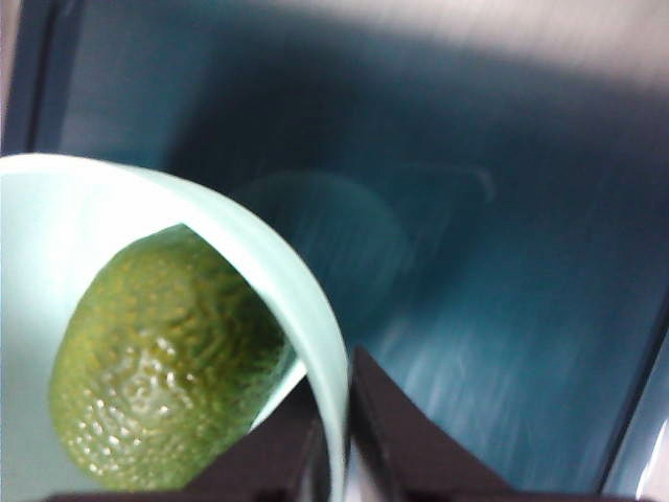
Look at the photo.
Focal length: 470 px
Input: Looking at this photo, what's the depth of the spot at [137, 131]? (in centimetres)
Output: 18.7 centimeters
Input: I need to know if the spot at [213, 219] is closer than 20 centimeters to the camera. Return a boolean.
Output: true
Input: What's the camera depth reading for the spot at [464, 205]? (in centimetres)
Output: 16.6 centimeters
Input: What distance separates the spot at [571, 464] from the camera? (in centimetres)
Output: 16.9 centimeters
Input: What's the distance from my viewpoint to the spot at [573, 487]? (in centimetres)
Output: 16.9 centimeters
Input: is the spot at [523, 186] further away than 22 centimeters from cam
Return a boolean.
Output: false
